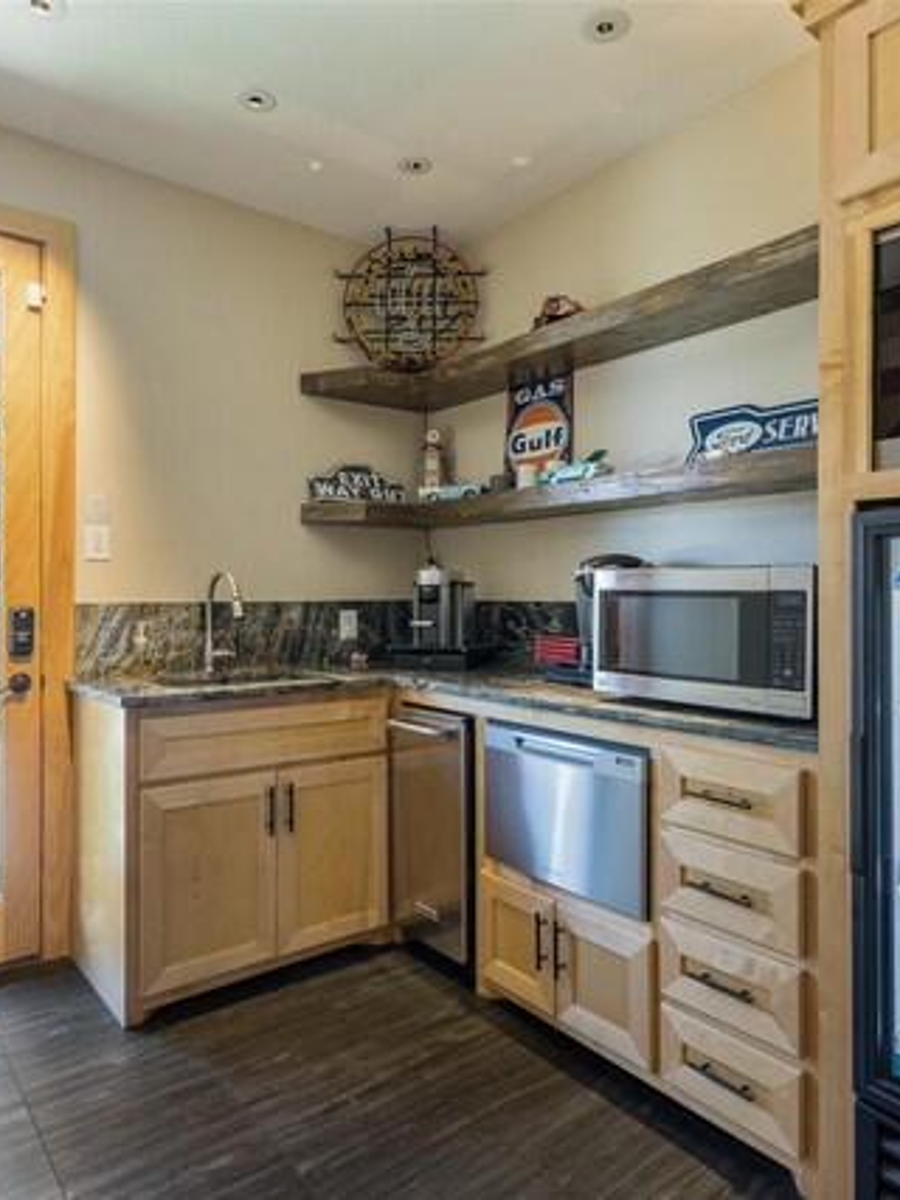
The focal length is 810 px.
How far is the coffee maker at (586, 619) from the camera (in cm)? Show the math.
Edges: (639, 557), (579, 667)
Real span ≈ 39.4 cm
Span in pixels = √((639 − 579)² + (667 − 557)²) = 125 px
Depth = focal length × real span / span in pixels = 810 × 39.4 / 125 = 255.3 cm
